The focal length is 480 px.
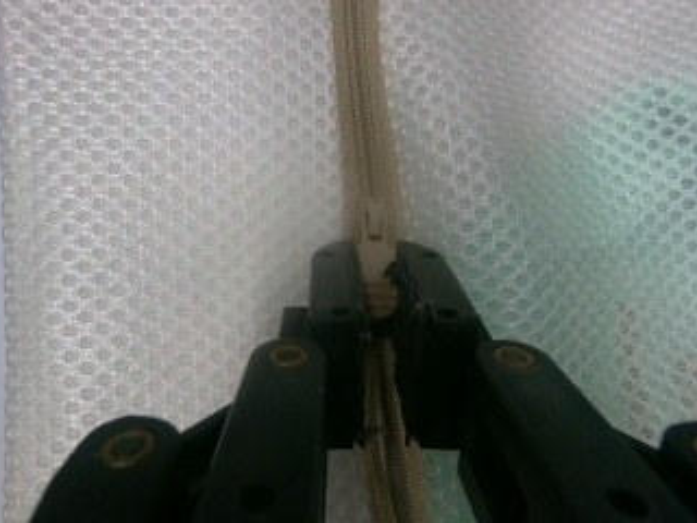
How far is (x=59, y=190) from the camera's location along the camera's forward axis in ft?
0.35

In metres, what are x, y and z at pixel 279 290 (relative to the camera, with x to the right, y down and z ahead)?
(-0.016, 0.007, 0.111)

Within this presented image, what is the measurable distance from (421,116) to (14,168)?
0.10 metres

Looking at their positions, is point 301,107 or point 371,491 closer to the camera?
point 371,491

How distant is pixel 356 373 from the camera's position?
73 mm

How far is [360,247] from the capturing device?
0.10 meters

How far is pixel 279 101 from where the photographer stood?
11.8cm

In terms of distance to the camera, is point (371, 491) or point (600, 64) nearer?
point (371, 491)

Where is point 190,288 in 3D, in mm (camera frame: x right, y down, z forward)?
(-37, 6, 110)

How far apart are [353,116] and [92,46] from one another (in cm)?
6.7

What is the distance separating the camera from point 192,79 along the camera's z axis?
0.12 m

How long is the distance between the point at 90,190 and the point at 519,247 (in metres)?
0.11

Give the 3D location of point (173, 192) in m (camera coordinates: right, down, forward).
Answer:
(-0.042, -0.017, 0.112)

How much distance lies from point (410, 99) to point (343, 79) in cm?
1.8

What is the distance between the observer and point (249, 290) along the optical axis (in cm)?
11.3

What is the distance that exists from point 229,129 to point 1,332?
0.231 ft

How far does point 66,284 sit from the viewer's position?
0.10 metres

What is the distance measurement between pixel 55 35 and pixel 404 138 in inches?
3.44

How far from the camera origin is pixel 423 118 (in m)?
0.11

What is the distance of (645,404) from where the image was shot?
12.4 cm

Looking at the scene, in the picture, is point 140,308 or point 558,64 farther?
point 558,64
